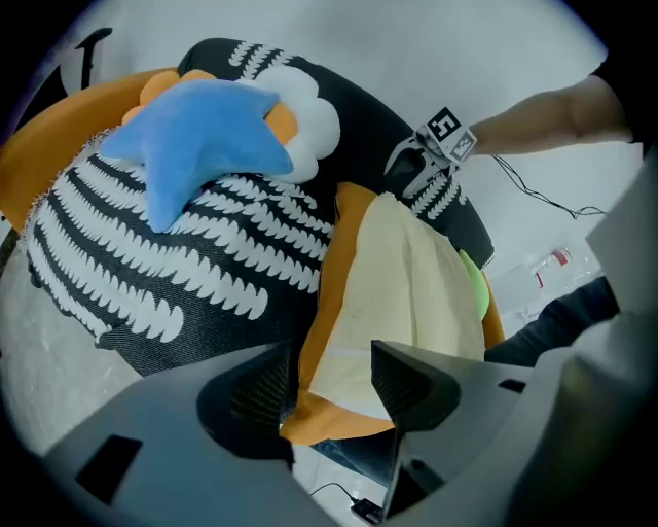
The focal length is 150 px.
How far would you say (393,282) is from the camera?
190 millimetres

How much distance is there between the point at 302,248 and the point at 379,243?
0.13 m

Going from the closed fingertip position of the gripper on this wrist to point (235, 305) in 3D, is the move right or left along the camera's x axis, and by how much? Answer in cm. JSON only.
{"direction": "left", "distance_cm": 12.0}

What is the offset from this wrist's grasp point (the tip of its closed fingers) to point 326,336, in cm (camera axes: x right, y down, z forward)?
(-1.1, 2.8, 5.7)

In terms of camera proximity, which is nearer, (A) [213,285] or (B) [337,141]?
(A) [213,285]

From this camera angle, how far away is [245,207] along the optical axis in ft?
0.75

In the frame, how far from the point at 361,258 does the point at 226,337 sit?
19.0cm

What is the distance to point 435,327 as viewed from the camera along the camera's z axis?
0.537 ft

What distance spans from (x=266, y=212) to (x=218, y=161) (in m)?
0.11

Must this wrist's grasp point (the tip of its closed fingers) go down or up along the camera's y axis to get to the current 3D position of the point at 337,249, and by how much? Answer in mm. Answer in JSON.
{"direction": "up", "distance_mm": 76}

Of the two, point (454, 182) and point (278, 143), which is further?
point (454, 182)

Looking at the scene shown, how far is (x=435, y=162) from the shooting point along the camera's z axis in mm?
240

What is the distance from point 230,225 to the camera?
7.67 inches

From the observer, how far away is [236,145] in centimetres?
18.1

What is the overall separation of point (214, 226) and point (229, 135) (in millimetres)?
139

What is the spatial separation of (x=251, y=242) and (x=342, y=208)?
196 mm

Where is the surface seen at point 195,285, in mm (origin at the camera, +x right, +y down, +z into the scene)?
(-147, 24, 140)

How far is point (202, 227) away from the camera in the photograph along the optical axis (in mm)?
172

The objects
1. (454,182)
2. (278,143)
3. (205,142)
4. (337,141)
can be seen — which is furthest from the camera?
(454,182)

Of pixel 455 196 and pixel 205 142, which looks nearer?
pixel 205 142

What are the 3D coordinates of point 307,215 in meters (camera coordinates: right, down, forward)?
(-0.045, -0.102, 0.316)

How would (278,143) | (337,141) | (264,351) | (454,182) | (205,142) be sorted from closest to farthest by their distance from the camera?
(264,351) < (205,142) < (278,143) < (337,141) < (454,182)

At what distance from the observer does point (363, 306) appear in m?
0.17

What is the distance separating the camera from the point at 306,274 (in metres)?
0.24

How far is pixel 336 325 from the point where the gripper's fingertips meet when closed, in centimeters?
4.9

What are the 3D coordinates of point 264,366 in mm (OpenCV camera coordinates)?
(-31, 49, 63)

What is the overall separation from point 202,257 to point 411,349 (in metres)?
0.22
